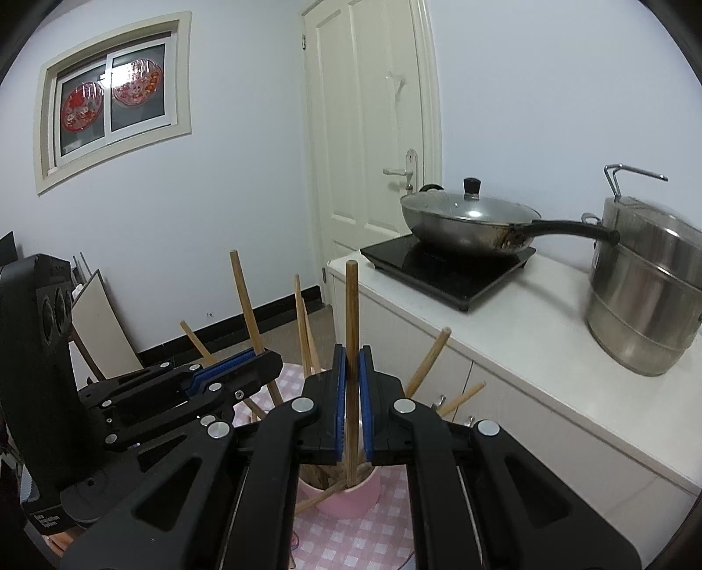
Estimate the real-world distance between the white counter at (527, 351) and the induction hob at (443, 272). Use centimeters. 20 cm
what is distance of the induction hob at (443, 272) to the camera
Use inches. 18 in
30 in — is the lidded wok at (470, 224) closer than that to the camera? Yes
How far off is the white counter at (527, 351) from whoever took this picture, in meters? 0.31 m
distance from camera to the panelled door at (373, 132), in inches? 38 in
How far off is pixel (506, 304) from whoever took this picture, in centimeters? 42 cm
